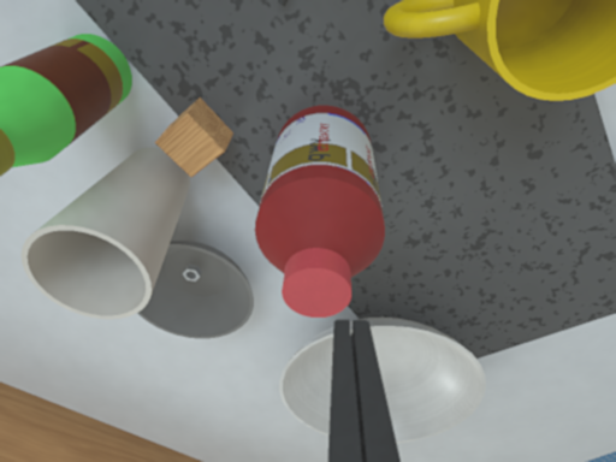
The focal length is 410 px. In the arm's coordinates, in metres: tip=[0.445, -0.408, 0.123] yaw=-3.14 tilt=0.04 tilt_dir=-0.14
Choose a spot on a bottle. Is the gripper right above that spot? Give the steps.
Bottle: at (320, 209)
Where the gripper would land: (341, 94)
Error right in the picture: about -0.010 m
Error up in the picture: about -0.017 m
Picture right, in the arm's axes = (cos(yaw), sin(yaw)) = (cos(-3.14), sin(-3.14)) = (-1.000, -0.002)
Picture up, in the arm's axes = (-sin(yaw), cos(yaw)) = (0.002, -1.000)
Move = error right * picture right + error up * picture up = -0.010 * (-1.000, -0.002) + (-0.017) * (0.002, -1.000) = (0.010, 0.017) m
New position = tip + move = (0.445, -0.408) + (0.010, 0.017) = (0.455, -0.391) m
Distance to move = sqrt(0.010^2 + 0.017^2) = 0.01972 m
Lined up (within 0.02 m)? 0.01972 < 0.02, so yes
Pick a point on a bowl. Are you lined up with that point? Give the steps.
Bowl: at (201, 297)
Where the gripper would land: (341, 94)
Error right in the picture: about -0.119 m
Error up in the picture: about -0.188 m
Picture right, in the arm's axes = (cos(yaw), sin(yaw)) = (cos(-3.14), sin(-3.14)) = (-1.000, -0.002)
Picture up, in the arm's axes = (-sin(yaw), cos(yaw)) = (0.002, -1.000)
Move = error right * picture right + error up * picture up = -0.119 * (-1.000, -0.002) + (-0.188) * (0.002, -1.000) = (0.119, 0.188) m
New position = tip + move = (0.445, -0.408) + (0.119, 0.188) = (0.564, -0.220) m
Distance to move = sqrt(0.119^2 + 0.188^2) = 0.222 m
Lined up (within 0.02 m)? 0.222 >= 0.02, so no
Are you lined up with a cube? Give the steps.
Cube: at (195, 137)
Where the gripper would land: (341, 94)
Error right in the picture: about -0.089 m
Error up in the picture: about -0.018 m
Picture right, in the arm's axes = (cos(yaw), sin(yaw)) = (cos(-3.14), sin(-3.14)) = (-1.000, -0.002)
Picture up, in the arm's axes = (-sin(yaw), cos(yaw)) = (0.002, -1.000)
Move = error right * picture right + error up * picture up = -0.089 * (-1.000, -0.002) + (-0.018) * (0.002, -1.000) = (0.089, 0.018) m
New position = tip + move = (0.445, -0.408) + (0.089, 0.018) = (0.534, -0.390) m
Distance to move = sqrt(0.089^2 + 0.018^2) = 0.091 m
Lined up (within 0.02 m)? 0.091 >= 0.02, so no
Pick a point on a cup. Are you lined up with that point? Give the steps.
Cup: at (118, 217)
Where the gripper would land: (341, 94)
Error right in the picture: about -0.116 m
Error up in the picture: about -0.037 m
Picture right, in the arm's axes = (cos(yaw), sin(yaw)) = (cos(-3.14), sin(-3.14)) = (-1.000, -0.002)
Picture up, in the arm's axes = (-sin(yaw), cos(yaw)) = (0.002, -1.000)
Move = error right * picture right + error up * picture up = -0.116 * (-1.000, -0.002) + (-0.037) * (0.002, -1.000) = (0.116, 0.037) m
New position = tip + move = (0.445, -0.408) + (0.116, 0.037) = (0.561, -0.371) m
Distance to move = sqrt(0.116^2 + 0.037^2) = 0.122 m
Lined up (within 0.02 m)? 0.122 >= 0.02, so no
